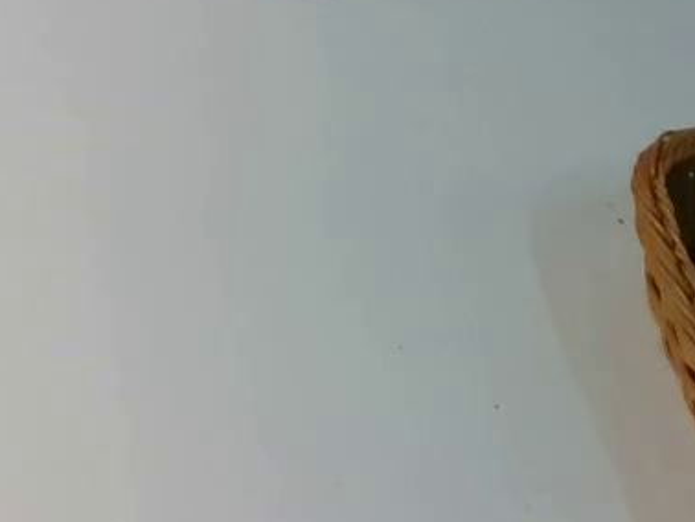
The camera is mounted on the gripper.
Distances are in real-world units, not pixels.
The direct distance between the spot at (436, 278) and the spot at (127, 407) works out to 15.2 cm.
The direct distance between the spot at (48, 419) and the spot at (423, 201) works out to 20.2 cm.
The direct distance between the spot at (39, 392) and the spot at (324, 204) works out to 15.6 cm.
Between the spot at (324, 204) and the spot at (39, 392), the lens is nearest to the spot at (39, 392).
Comparing the spot at (96, 456) and the spot at (436, 278), the smaller distance from the camera belongs to the spot at (96, 456).
The camera is separated from the spot at (423, 201) by 54.9 cm.
The picture puts the spot at (48, 419) at a depth of 46.1 cm.
